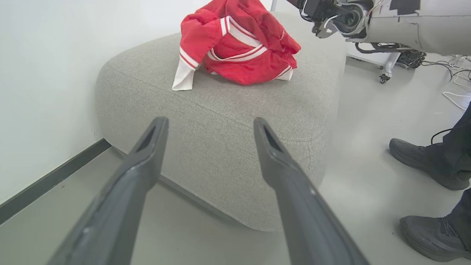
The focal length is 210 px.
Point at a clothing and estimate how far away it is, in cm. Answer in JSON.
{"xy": [239, 36], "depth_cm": 39.8}
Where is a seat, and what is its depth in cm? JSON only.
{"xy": [225, 119], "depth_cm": 39.6}
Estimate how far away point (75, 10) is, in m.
0.470
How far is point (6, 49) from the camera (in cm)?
38.5
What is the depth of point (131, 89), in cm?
46.8
